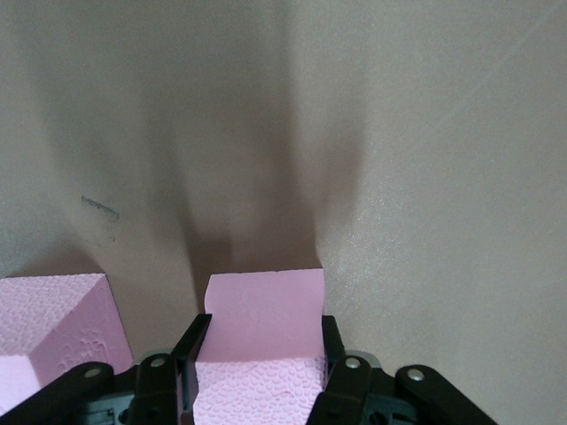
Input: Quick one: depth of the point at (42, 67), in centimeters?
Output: 14.7 centimeters.
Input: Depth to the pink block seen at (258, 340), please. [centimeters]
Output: 13.9 centimeters.
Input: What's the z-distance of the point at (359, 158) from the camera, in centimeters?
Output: 15.8 centimeters.
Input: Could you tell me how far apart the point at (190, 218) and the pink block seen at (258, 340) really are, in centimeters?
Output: 6.9 centimeters.
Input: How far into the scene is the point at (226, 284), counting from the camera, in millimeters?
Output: 175 millimeters.
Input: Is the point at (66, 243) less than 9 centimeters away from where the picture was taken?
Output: No.
